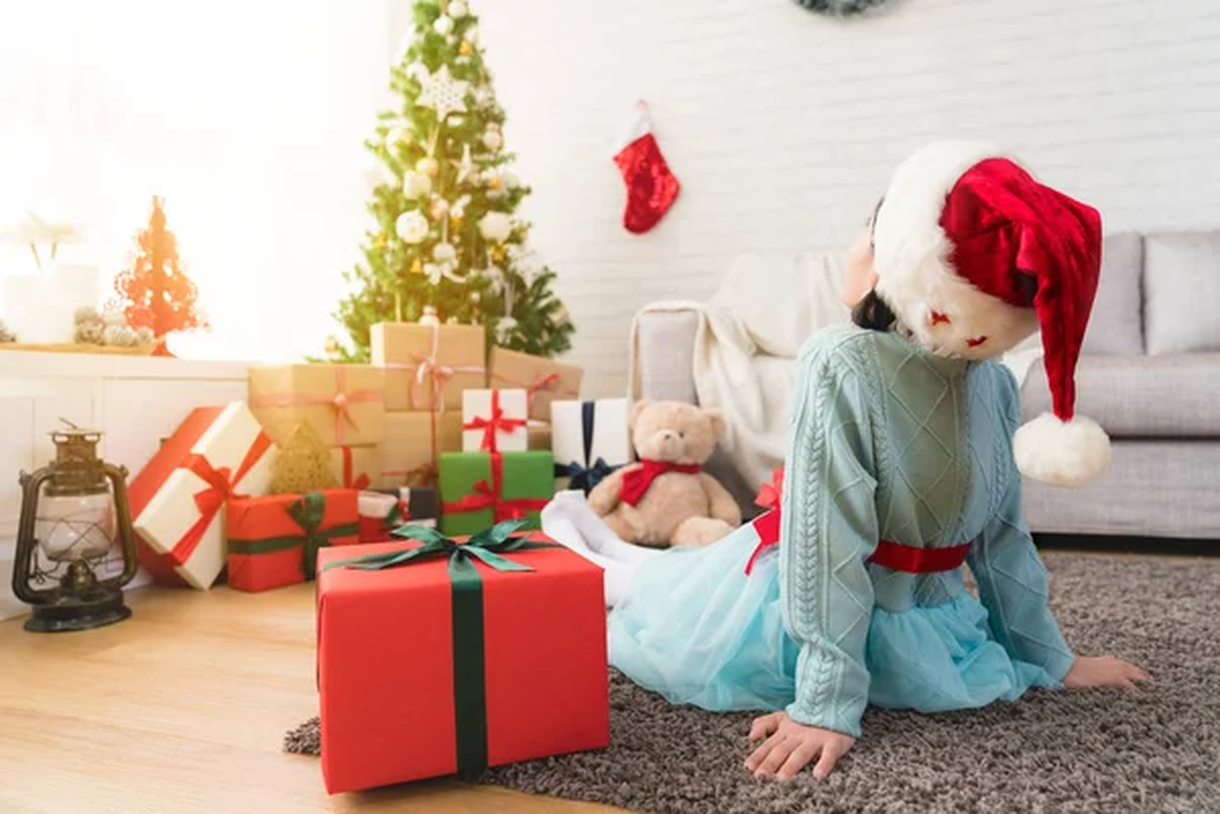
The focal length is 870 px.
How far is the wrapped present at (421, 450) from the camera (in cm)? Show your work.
Edges: (379, 448), (459, 448)
True size ≈ 22.8 cm
Size in pixels = 459 - 379 = 80 px
Distance from the camera = focal length · true size / size in pixels = 870 · 22.8 / 80 = 247.9 cm
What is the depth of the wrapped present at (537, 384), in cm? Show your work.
Edges: (488, 375), (579, 395)
True size ≈ 31.1 cm
Size in pixels = √((579 - 488)² + (395 - 375)²) = 93 px
Distance from the camera = focal length · true size / size in pixels = 870 · 31.1 / 93 = 290.9 cm
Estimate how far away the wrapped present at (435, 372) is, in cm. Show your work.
Edges: (371, 363), (486, 363)
True size ≈ 33.4 cm
Size in pixels = 486 - 371 = 115 px
Distance from the camera = focal length · true size / size in pixels = 870 · 33.4 / 115 = 252.7 cm
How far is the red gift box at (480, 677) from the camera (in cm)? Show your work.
Edges: (316, 660), (607, 660)
True size ≈ 30.4 cm
Size in pixels = 607 - 316 = 291 px
Distance from the camera = focal length · true size / size in pixels = 870 · 30.4 / 291 = 90.9 cm
